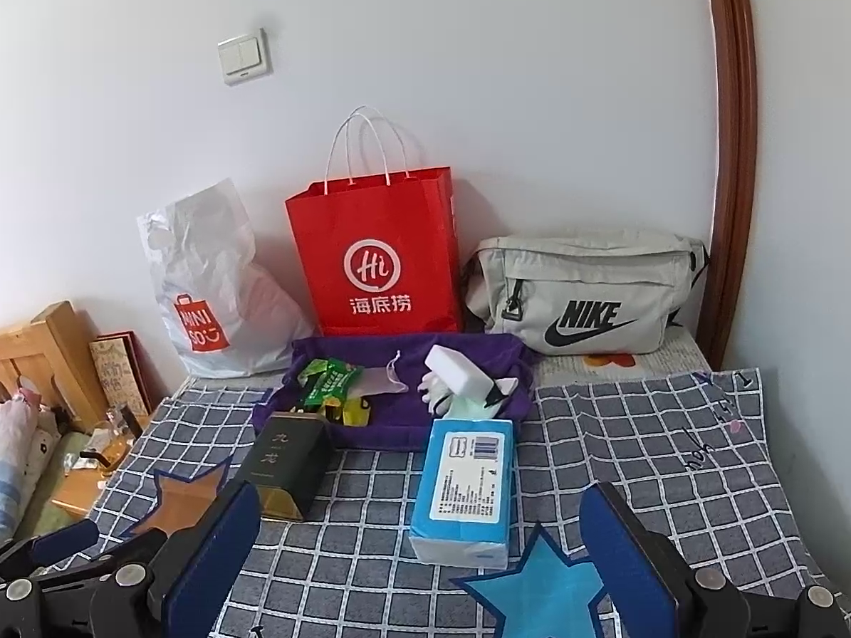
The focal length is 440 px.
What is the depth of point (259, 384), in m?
0.688
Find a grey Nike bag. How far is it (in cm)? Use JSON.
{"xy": [607, 290], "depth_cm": 59.6}
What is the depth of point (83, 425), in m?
0.954
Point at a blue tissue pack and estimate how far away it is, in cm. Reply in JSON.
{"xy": [461, 515], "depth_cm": 38.6}
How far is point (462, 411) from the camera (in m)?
0.541
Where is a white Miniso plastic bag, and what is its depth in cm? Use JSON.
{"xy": [227, 316], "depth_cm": 60.9}
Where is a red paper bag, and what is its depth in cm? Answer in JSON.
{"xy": [377, 246], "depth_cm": 61.4}
